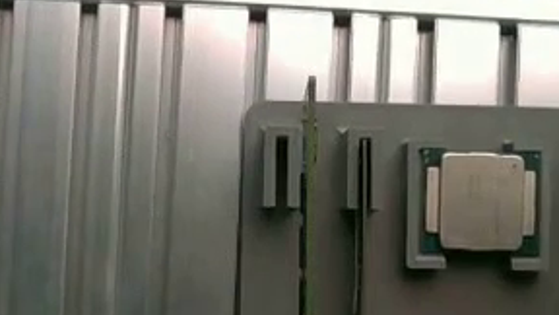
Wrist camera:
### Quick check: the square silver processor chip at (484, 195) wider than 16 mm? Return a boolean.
True

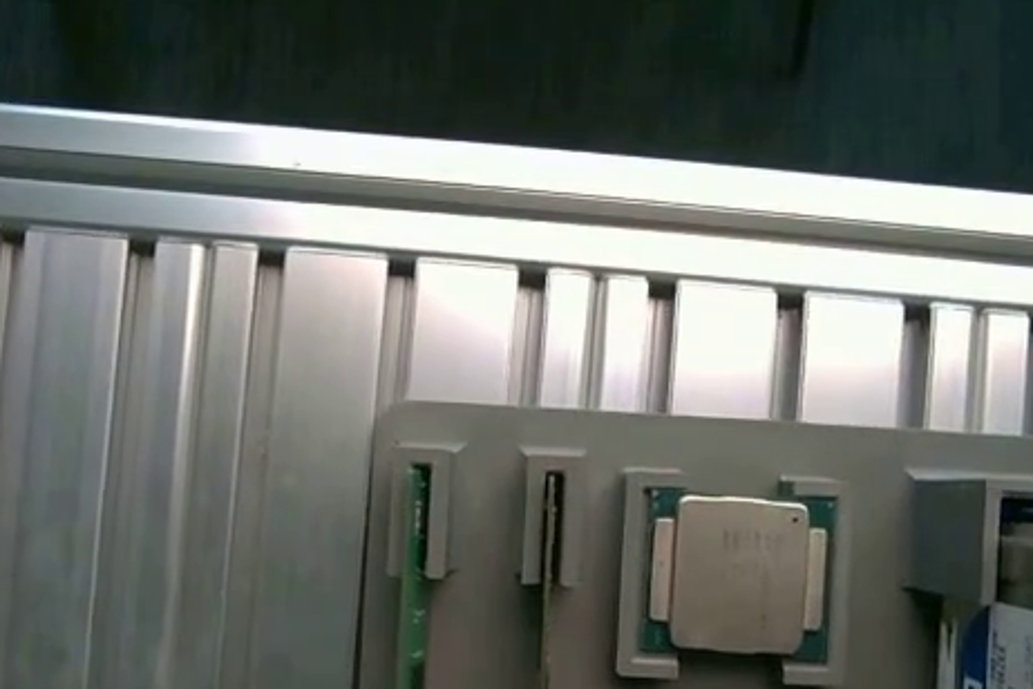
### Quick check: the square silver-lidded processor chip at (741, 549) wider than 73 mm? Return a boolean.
False

